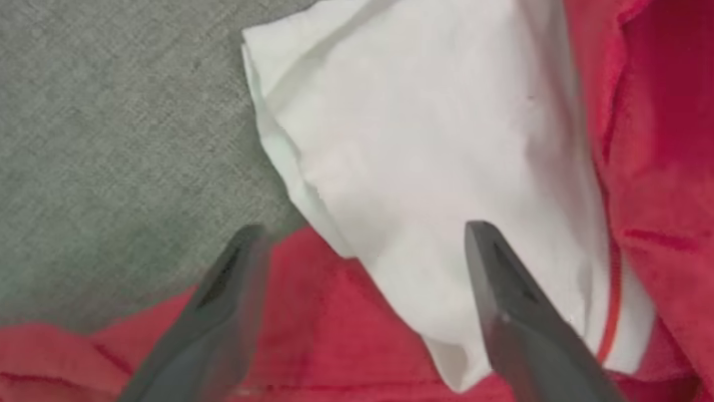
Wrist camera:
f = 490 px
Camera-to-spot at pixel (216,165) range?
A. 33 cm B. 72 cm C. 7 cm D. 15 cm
D.
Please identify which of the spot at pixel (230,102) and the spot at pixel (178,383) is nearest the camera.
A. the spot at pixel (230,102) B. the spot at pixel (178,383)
B.
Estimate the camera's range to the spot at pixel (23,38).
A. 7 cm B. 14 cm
B.
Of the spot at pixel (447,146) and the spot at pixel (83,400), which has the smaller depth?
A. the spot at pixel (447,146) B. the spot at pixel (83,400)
B.
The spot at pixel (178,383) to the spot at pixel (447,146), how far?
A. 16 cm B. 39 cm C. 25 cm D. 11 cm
D.
